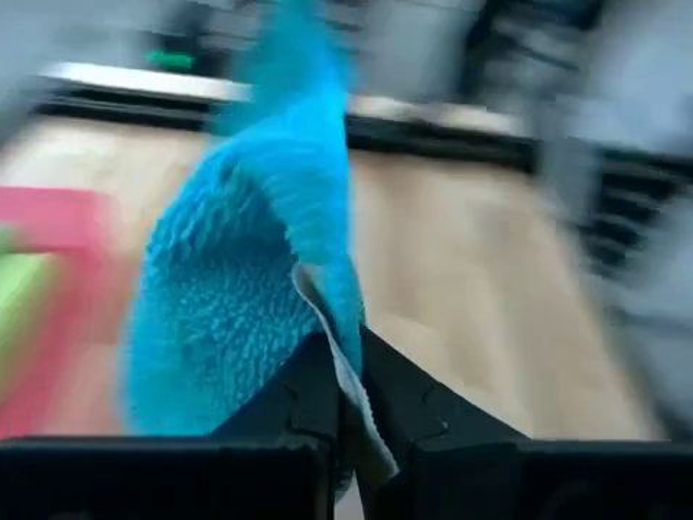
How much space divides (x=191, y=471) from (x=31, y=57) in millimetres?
2874

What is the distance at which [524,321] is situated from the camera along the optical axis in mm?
467

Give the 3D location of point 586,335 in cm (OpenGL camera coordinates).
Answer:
(22.7, -7.2, -46.4)

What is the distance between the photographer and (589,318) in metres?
0.48

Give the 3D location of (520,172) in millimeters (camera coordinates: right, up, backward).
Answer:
(238, 121, -670)

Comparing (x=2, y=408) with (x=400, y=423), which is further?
(x=2, y=408)

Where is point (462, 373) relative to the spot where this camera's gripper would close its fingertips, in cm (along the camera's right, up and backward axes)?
(9.9, -7.8, -30.3)

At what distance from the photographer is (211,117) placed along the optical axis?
659mm

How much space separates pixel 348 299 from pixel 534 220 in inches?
21.56

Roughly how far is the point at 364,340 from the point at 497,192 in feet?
1.89

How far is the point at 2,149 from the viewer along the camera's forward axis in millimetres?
563

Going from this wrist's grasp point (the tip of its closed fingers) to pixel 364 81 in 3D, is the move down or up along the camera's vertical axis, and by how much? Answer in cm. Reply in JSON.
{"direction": "up", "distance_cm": 27.0}

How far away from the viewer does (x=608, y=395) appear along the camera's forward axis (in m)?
0.42

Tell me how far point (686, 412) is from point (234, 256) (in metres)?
0.45

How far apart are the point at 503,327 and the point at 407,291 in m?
0.10

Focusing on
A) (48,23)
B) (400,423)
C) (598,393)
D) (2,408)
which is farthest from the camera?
(48,23)

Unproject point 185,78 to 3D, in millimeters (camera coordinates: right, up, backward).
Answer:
(-264, 296, -742)

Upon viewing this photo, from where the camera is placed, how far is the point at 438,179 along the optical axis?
0.63m

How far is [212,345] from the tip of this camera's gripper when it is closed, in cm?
3.9

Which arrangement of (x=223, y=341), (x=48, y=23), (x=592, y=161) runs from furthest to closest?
1. (x=48, y=23)
2. (x=592, y=161)
3. (x=223, y=341)

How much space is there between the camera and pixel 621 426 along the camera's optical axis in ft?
1.30

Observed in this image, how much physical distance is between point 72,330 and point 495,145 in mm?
588

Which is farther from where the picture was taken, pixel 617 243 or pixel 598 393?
pixel 617 243

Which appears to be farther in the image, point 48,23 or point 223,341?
point 48,23

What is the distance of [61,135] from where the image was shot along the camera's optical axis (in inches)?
23.84

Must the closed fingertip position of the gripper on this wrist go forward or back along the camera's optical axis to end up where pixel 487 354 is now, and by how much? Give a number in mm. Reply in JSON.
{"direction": "forward", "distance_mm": 321}

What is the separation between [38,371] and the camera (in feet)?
1.15
